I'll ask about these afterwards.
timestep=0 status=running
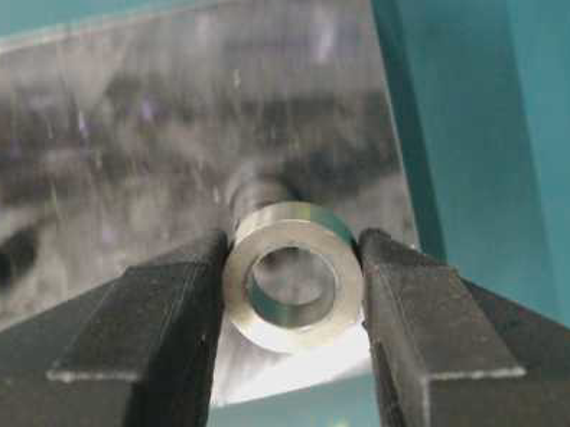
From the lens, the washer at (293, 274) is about 0.237 meters away.
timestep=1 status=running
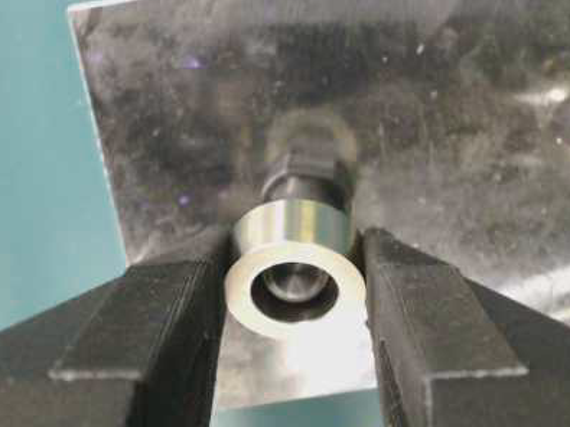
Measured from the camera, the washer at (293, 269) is 0.168 meters away.
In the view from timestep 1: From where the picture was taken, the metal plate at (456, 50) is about 0.204 meters away.
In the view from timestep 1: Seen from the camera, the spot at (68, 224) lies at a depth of 0.245 meters.
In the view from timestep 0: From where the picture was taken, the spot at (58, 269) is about 0.235 meters away.
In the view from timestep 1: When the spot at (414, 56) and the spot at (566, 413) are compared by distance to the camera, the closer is the spot at (566, 413).
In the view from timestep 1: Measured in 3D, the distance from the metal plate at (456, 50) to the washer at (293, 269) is 0.068 meters.
